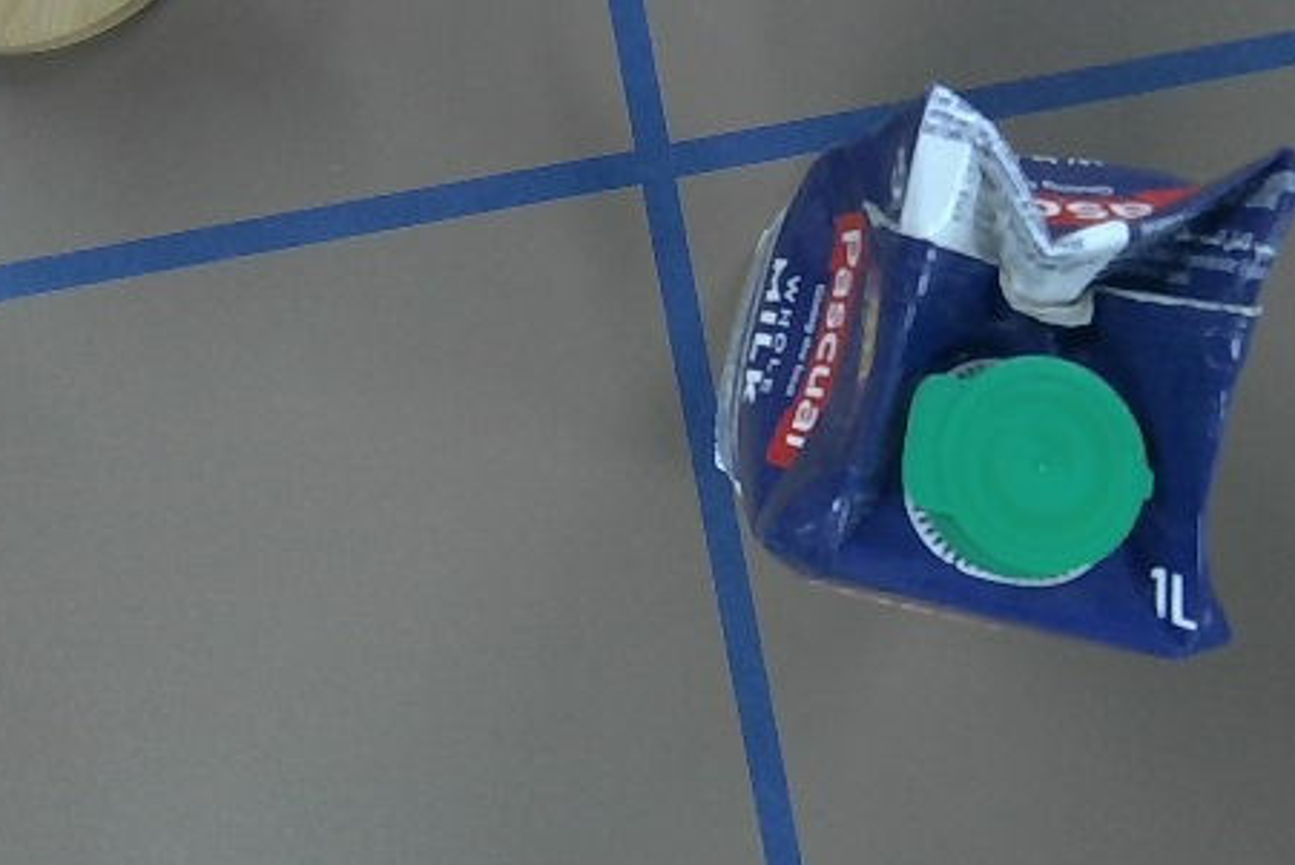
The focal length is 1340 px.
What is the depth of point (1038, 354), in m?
0.196
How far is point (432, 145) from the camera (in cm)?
38.4
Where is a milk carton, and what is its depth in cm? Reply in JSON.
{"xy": [1015, 395], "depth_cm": 18.9}
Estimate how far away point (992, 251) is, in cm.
18.9
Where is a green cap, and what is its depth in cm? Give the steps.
Position in the image: (1020, 469)
Opposite edges: (903, 469), (1149, 469)
Size in the image = 1149 - 903 = 246 px
Actual size ≈ 3.6 cm
Distance = focal length · actual size / size in the image = 1340 · 3.6 / 246 = 19.6 cm
